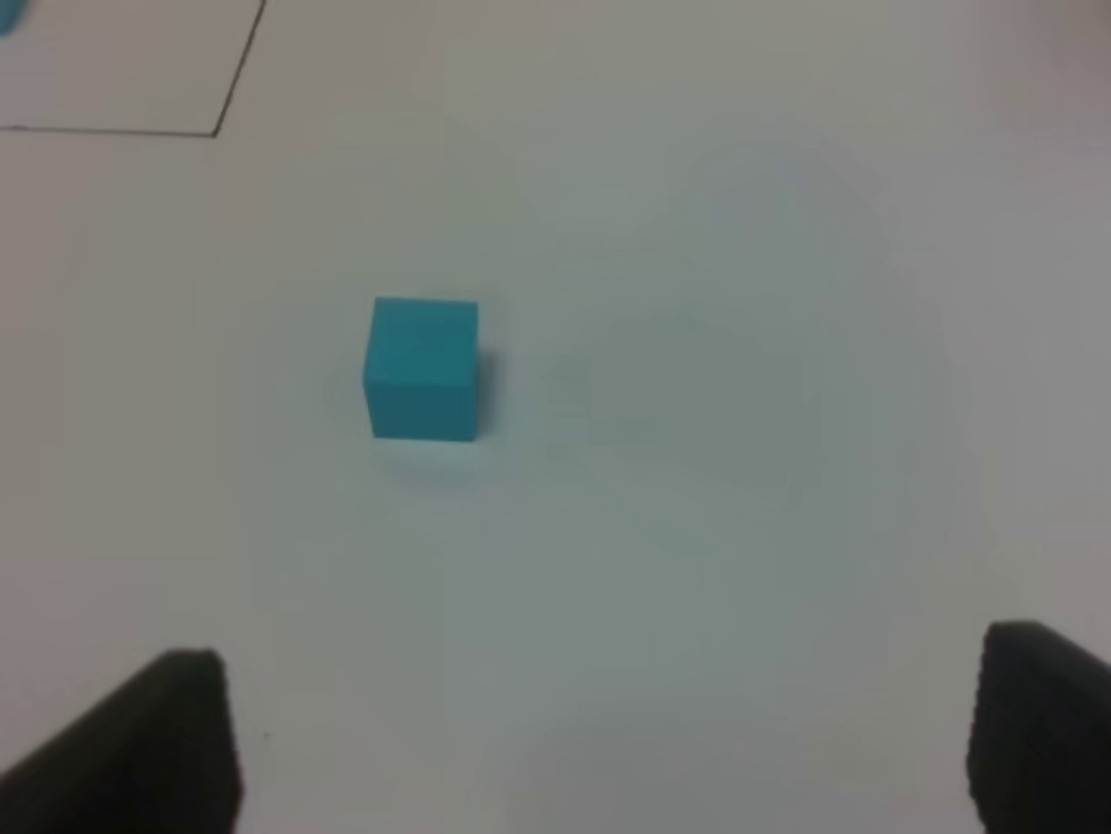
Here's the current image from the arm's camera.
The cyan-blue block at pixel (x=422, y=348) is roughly 1.6 in across.
